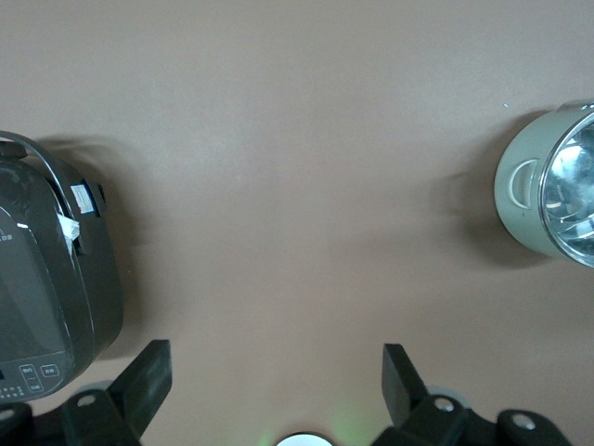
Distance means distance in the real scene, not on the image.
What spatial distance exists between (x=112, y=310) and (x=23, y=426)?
558 mm

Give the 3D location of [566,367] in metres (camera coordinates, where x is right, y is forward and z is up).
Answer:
(0.524, 0.701, -0.276)

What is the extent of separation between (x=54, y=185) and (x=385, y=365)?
20.89 inches

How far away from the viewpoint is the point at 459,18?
583 mm

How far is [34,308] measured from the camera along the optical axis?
0.471m

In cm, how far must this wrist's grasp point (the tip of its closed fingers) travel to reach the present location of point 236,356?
57.5

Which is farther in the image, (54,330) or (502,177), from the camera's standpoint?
(502,177)

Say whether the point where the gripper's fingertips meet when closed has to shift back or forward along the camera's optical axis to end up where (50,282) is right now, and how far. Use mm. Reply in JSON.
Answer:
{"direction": "forward", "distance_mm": 304}

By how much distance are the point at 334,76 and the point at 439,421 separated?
1.924ft

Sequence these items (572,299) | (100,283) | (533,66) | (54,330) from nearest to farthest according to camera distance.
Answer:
(54,330)
(100,283)
(533,66)
(572,299)

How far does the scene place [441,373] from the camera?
2.305 ft

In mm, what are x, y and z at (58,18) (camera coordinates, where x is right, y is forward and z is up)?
(-393, 581, 339)

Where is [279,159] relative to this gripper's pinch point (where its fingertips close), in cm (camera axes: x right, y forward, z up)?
(-2.4, 46.0, 17.9)

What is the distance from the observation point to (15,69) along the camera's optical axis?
595mm

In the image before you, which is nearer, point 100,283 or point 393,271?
point 100,283

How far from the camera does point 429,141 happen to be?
0.619m

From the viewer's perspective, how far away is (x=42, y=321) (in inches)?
18.71

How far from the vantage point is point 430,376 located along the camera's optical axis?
0.704 metres

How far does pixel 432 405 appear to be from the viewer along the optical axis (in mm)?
106

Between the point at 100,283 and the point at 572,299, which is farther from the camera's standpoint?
the point at 572,299

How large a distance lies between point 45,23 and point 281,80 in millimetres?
393

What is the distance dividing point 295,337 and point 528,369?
18.26 inches

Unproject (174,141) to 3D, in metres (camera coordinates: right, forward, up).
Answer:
(-0.217, 0.619, 0.147)

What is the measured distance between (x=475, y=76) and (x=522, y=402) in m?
0.634

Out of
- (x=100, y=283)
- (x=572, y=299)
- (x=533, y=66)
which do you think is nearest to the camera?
(x=100, y=283)

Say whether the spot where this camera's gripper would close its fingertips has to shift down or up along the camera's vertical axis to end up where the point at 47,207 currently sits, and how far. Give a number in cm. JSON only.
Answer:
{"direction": "up", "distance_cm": 8.8}

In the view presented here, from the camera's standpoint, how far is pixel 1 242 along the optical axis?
17.74 inches
